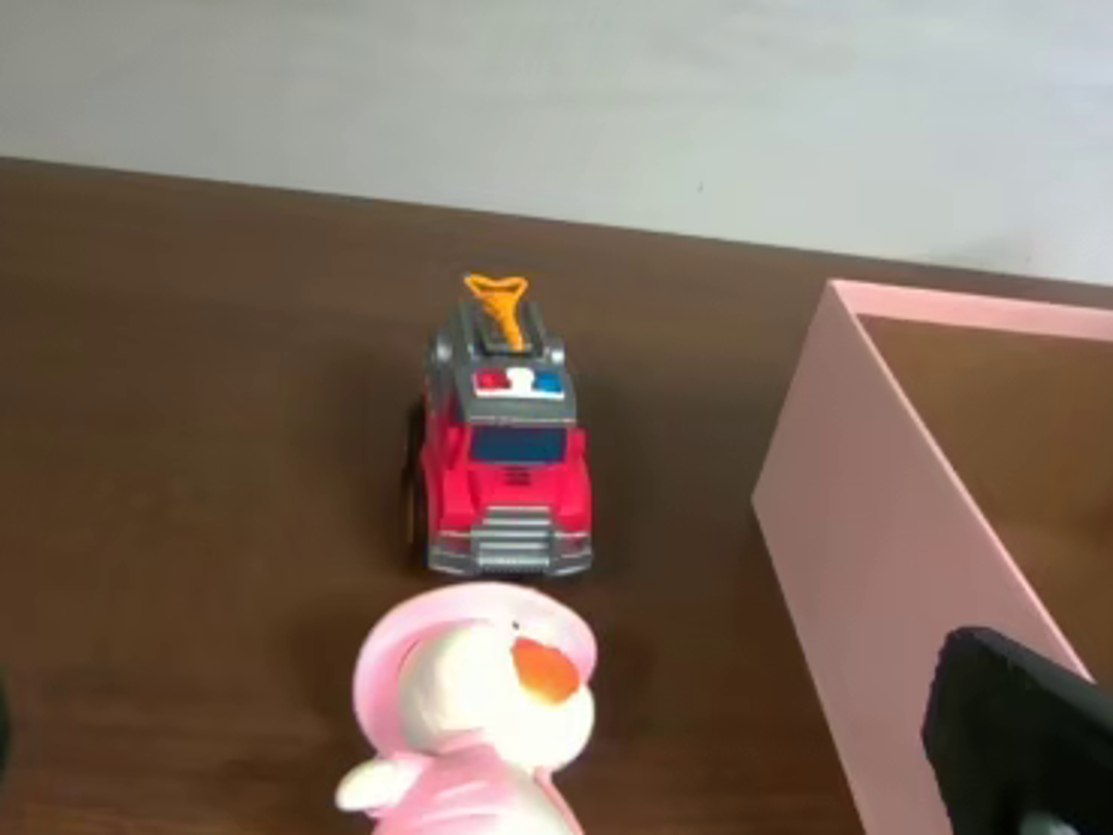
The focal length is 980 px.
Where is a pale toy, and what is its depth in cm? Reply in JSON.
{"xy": [481, 652], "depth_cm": 25.1}
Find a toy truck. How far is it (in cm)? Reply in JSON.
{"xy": [493, 474], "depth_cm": 31.8}
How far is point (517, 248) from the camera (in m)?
0.590
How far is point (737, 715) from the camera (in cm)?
30.6
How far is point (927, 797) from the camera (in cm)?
24.7
